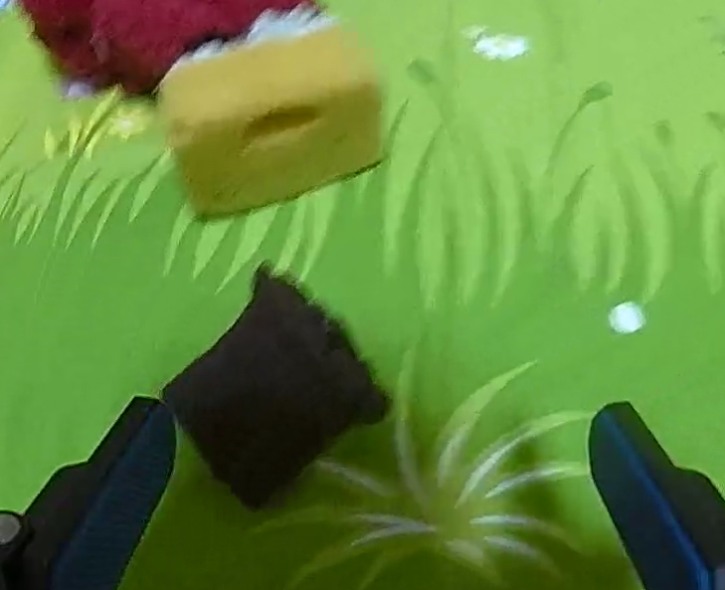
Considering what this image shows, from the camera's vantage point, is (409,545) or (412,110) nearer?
(409,545)

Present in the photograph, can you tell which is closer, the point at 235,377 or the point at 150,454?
the point at 150,454

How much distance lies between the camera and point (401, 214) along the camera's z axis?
0.203 meters

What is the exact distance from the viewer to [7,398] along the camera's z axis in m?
0.183

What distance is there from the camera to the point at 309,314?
0.159m

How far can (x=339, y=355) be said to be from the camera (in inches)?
6.05

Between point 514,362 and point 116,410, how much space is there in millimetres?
123

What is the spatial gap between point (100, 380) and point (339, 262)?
0.087 m

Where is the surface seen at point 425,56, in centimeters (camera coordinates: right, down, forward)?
(2.5, -9.6, 23.4)

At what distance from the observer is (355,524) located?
0.161 metres

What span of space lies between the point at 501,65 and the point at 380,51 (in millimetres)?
50

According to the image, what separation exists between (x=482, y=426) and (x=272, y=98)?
110 mm

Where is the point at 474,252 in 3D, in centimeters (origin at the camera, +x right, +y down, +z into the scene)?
(3.6, -1.4, 19.4)

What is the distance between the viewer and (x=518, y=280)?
0.189 m

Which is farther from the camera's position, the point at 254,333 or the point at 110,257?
the point at 110,257

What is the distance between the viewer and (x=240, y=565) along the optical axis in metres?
0.159

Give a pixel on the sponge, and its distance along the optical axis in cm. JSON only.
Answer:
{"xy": [273, 114], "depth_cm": 16.8}

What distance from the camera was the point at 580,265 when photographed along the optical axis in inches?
7.44
